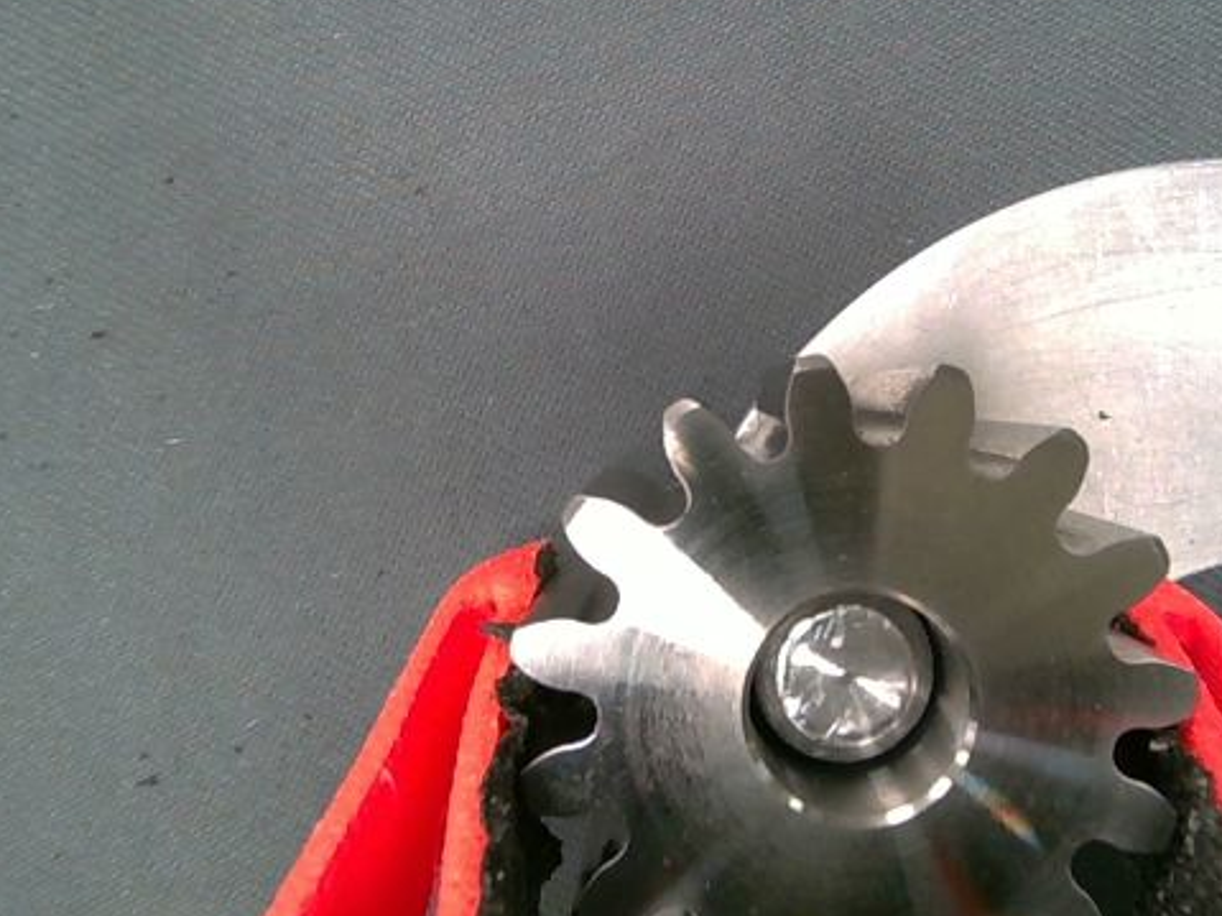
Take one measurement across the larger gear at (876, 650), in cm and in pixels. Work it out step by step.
True size: about 4.6 cm
Endpoints: (514, 650), (1146, 650)
Size in pixels = 1146 - 514 = 632 px
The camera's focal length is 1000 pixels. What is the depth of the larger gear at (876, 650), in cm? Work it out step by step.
Distance = focal length * true size / size in pixels = 1000 * 4.6 / 632 = 7.3 cm
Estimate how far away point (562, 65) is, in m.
0.116
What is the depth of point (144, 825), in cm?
10.9
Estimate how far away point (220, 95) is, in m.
0.114
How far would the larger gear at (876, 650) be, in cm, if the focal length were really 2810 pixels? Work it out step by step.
Distance = focal length * true size / size in pixels = 2810 * 4.6 / 632 = 20.5 cm
